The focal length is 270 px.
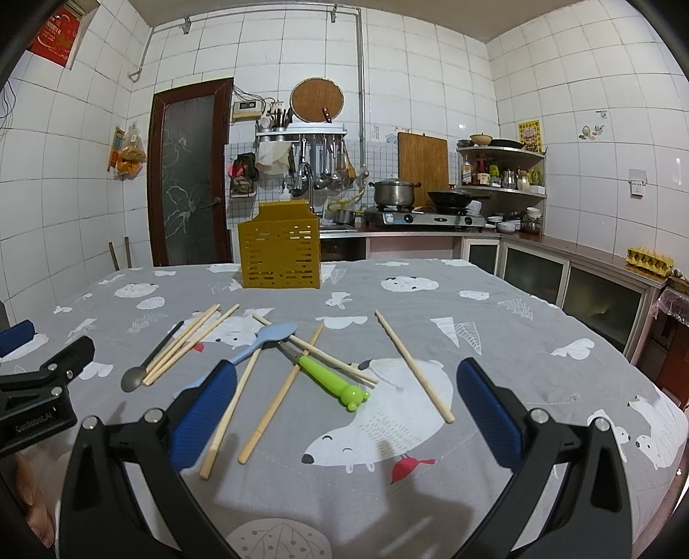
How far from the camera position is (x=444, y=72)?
1.615 meters

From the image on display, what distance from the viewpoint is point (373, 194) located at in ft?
5.822

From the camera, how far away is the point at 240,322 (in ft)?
1.155

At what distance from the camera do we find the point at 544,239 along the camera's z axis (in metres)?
1.340

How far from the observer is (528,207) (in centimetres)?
170.6

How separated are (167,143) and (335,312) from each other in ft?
6.275

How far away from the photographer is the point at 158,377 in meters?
0.215

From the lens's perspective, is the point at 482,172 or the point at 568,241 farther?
the point at 482,172

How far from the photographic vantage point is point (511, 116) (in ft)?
5.453

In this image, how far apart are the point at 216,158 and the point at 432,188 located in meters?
1.575

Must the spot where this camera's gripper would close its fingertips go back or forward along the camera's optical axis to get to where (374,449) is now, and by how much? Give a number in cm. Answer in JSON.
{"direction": "forward", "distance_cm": 2.9}

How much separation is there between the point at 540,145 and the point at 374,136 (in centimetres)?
135.3

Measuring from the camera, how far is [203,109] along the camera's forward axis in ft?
4.515

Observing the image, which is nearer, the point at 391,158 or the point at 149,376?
the point at 149,376

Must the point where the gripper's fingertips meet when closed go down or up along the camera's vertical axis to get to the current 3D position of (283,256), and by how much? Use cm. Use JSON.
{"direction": "up", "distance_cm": 8.5}

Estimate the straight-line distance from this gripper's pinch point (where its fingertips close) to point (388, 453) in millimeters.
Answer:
90

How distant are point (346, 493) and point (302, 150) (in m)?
1.761

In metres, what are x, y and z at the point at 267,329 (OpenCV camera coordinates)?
(-0.091, 0.055, 0.299)

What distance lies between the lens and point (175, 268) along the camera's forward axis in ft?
2.101

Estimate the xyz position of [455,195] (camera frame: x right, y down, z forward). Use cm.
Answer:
(68.7, -54.3, 148.7)

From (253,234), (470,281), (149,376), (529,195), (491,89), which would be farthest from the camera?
(491,89)

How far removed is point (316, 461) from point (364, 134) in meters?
1.916

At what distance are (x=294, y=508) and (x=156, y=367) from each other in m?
0.213

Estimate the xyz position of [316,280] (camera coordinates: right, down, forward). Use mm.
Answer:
(-53, -5, 495)

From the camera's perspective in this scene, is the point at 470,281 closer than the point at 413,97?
Yes

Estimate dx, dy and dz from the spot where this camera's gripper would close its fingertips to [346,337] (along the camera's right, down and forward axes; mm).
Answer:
(0, 30, 189)

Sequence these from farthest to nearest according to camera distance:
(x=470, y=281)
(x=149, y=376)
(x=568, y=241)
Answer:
(x=568, y=241) → (x=470, y=281) → (x=149, y=376)
